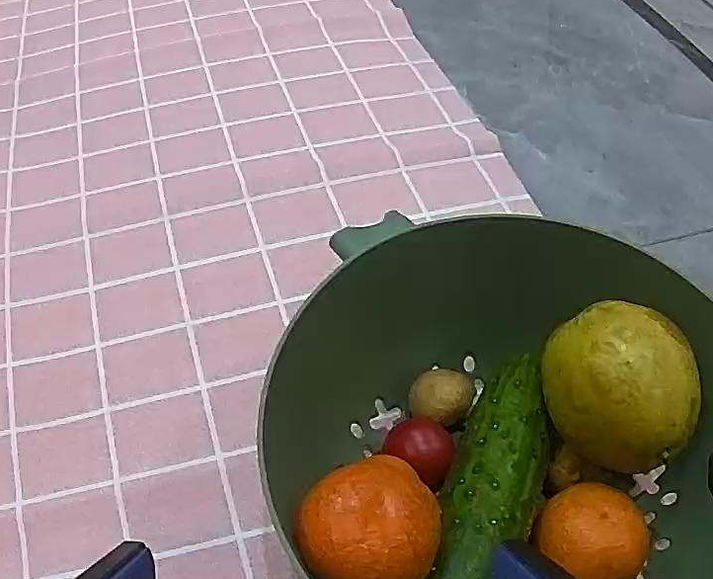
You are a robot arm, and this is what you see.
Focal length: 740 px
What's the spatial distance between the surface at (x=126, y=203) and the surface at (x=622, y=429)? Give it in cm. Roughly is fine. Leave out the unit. 30
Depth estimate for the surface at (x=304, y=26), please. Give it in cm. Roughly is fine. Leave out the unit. 55
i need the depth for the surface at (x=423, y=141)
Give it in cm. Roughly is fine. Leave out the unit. 46
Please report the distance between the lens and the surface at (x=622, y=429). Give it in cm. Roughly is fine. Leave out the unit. 27
